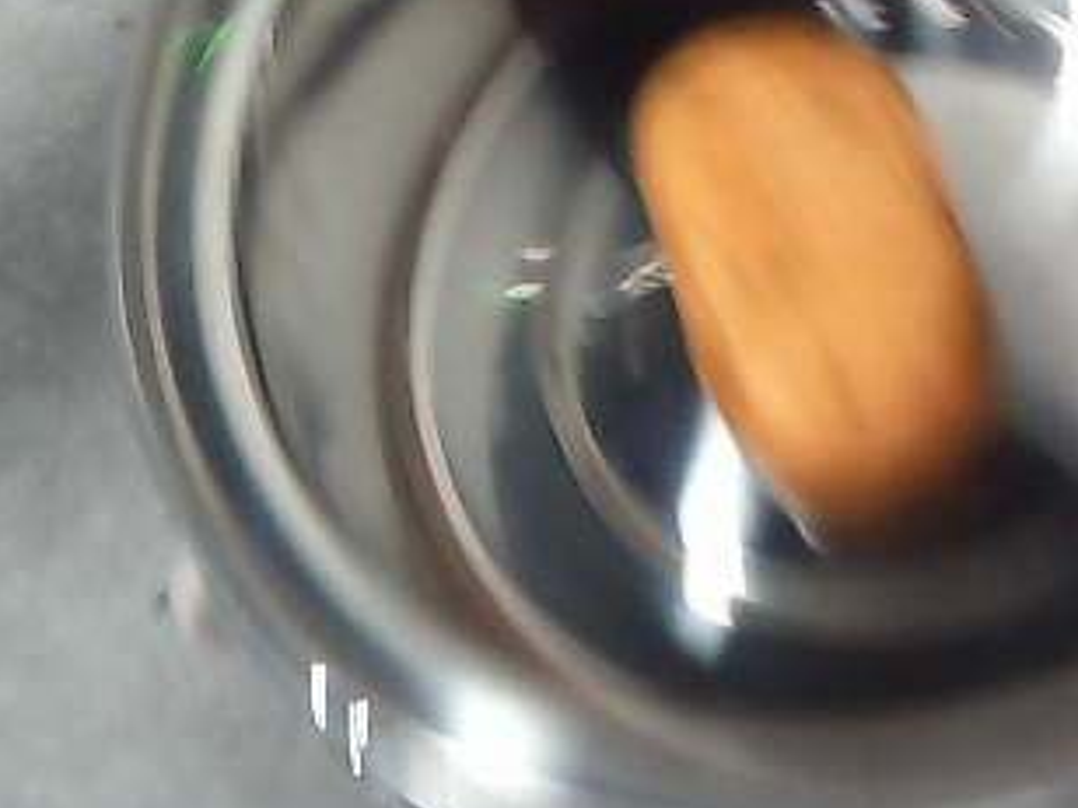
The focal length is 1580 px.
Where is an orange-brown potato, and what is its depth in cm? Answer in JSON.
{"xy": [813, 271], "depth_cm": 26.9}
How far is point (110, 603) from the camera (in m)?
0.419
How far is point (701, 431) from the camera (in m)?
0.347
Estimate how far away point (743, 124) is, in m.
0.282
